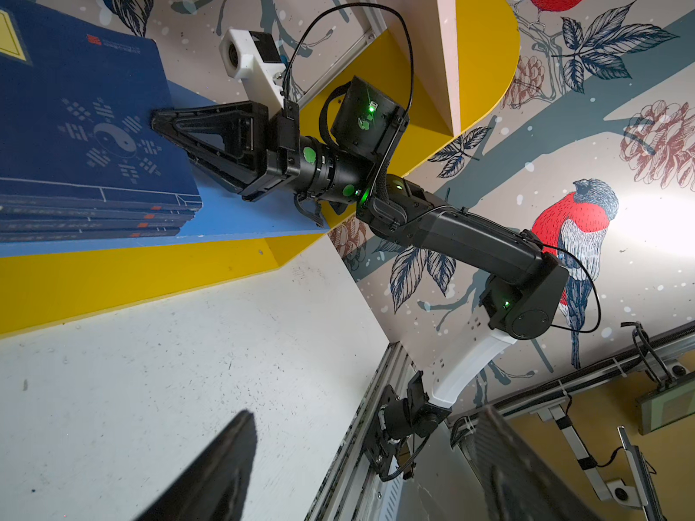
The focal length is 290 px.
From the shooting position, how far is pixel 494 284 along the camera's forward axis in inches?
16.48

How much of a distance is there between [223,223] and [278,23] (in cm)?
54.0

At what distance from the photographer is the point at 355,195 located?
339mm

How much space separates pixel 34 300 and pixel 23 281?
0.71 inches

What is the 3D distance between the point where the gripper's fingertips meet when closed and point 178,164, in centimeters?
23.3

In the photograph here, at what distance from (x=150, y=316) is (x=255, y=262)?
7.54 inches

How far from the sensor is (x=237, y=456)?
0.084 m

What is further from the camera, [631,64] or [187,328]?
[631,64]

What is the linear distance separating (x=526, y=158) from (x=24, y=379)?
35.10 inches

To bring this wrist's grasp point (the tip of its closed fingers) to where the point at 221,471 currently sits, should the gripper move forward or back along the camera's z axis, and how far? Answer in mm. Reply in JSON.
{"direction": "back", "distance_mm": 20}

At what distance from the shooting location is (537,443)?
0.802m

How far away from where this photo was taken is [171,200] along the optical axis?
0.223 meters

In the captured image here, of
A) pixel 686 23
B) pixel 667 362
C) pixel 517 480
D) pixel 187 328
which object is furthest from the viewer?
pixel 667 362

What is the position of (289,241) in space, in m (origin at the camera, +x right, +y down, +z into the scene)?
(-0.109, -0.034, 0.566)

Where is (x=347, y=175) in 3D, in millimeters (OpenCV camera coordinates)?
(1, -88, 320)

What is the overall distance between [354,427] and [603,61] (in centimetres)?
89.8

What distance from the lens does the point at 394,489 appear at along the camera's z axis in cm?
54.7

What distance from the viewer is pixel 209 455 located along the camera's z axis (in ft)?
0.251

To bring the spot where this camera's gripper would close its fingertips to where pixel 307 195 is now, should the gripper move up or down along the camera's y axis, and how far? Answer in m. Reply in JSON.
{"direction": "up", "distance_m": 0.114}

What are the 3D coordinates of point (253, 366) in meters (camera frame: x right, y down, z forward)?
(-0.135, 0.142, 0.437)

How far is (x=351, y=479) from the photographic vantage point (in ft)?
1.580

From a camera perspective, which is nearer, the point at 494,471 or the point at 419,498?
the point at 494,471

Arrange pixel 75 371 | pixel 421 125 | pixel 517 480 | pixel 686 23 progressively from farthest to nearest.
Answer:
pixel 686 23 → pixel 421 125 → pixel 75 371 → pixel 517 480

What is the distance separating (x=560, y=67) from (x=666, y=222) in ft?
1.344

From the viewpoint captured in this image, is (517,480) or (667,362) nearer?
(517,480)

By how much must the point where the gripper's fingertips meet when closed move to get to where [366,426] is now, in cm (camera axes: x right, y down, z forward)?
(3.4, 25.0, 47.7)

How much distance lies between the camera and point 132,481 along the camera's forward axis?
0.277m
